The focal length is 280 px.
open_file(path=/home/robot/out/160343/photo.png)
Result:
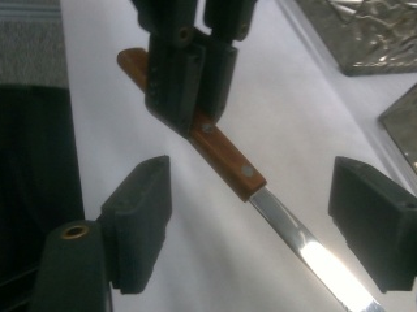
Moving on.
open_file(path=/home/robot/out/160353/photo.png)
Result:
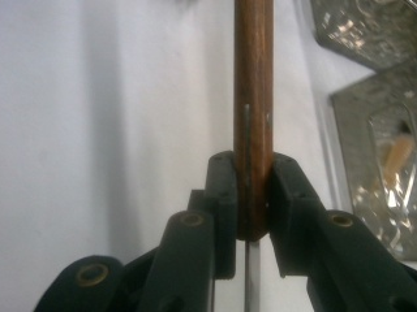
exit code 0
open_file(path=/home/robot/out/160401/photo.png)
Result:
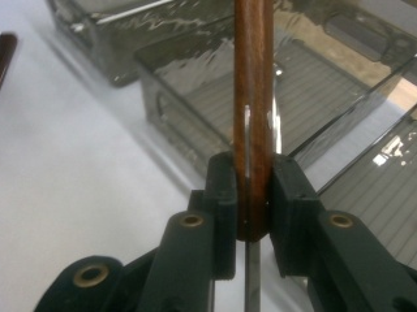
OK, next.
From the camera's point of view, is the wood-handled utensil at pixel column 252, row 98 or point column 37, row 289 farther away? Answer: Point column 37, row 289.
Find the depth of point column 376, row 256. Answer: 5.4 centimeters.
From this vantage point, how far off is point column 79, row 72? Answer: 32.9 centimeters.
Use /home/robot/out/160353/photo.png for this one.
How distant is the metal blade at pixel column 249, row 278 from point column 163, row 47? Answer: 13.3 centimeters.
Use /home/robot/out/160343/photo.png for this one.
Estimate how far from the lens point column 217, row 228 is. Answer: 16.3 centimeters.
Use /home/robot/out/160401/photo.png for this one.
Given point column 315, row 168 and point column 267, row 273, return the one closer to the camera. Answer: Point column 267, row 273.
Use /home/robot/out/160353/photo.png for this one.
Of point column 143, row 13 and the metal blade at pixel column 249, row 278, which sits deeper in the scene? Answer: Point column 143, row 13.
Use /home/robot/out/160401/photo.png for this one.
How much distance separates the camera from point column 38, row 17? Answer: 38.3 centimeters.
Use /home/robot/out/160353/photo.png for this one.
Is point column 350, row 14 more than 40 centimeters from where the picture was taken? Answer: No.
